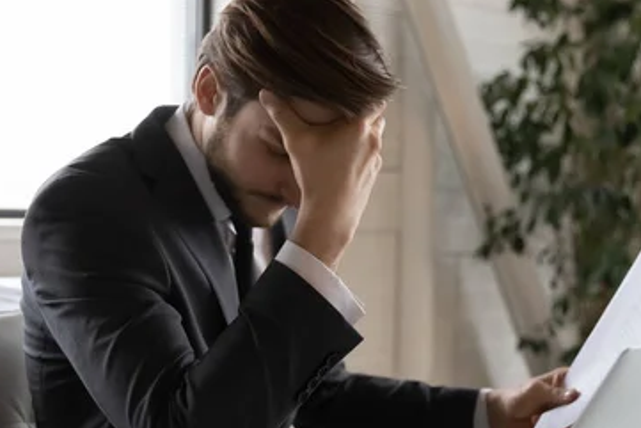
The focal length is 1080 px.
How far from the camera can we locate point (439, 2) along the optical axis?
9.10ft

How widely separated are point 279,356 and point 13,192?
163 cm

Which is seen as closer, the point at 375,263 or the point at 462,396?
the point at 462,396

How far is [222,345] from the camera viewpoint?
3.42ft

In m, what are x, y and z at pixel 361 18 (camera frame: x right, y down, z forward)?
(0.05, -0.22, 1.21)

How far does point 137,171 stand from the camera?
130 cm

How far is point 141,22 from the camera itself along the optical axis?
8.82ft

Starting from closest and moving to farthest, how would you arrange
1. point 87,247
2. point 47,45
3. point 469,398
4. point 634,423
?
1. point 634,423
2. point 87,247
3. point 469,398
4. point 47,45

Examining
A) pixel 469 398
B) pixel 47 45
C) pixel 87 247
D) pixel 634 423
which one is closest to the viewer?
pixel 634 423

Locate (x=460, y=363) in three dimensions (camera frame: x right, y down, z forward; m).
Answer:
(0.40, 0.42, 3.06)

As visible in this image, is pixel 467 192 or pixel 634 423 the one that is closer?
pixel 634 423

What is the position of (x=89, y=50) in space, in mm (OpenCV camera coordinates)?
(-550, -389, 2600)

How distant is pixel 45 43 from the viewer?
99.3 inches

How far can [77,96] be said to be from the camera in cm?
259

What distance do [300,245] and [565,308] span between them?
6.36ft

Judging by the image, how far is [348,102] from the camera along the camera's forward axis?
1.18 meters

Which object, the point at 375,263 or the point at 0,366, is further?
the point at 375,263

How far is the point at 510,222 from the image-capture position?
2.90m

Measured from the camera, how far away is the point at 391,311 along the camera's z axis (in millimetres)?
2882

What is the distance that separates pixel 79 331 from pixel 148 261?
11 cm

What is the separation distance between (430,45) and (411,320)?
2.37 feet

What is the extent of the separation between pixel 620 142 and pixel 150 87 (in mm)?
1209

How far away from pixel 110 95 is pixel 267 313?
1.70 meters
